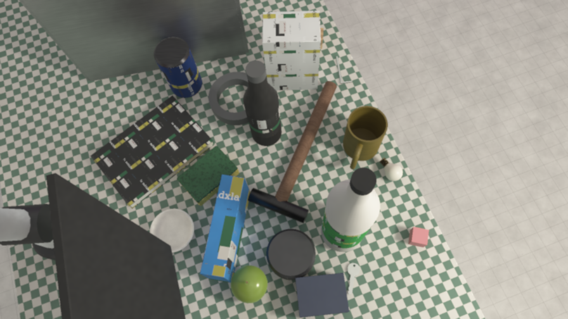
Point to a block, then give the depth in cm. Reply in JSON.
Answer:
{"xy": [321, 295], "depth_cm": 73.2}

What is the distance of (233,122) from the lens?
881 mm

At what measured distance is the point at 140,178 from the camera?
2.765 ft

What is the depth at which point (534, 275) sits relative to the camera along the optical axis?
57.58 inches

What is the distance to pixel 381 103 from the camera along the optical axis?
170.3 centimetres

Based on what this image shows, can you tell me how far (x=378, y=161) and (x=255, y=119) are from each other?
257 mm

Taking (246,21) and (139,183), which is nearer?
(139,183)

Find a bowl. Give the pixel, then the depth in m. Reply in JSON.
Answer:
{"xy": [173, 228], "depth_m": 0.819}

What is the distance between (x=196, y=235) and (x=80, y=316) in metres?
0.472

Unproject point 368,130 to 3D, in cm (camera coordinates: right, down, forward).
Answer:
(16.5, -5.8, 87.4)

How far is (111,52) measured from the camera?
86.6cm

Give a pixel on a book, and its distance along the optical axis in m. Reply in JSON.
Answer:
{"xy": [152, 151], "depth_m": 0.861}

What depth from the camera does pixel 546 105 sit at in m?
1.676

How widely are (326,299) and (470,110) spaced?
3.978ft

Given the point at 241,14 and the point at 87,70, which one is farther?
the point at 87,70

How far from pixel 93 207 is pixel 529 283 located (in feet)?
4.792

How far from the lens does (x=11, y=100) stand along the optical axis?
0.932 metres

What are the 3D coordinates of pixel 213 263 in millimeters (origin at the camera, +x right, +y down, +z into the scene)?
(-111, 165, 708)

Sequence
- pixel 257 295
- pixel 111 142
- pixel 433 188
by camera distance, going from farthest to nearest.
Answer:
pixel 433 188 > pixel 111 142 > pixel 257 295

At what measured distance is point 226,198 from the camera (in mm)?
745

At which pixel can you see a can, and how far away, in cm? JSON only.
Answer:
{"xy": [178, 66], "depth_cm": 81.1}
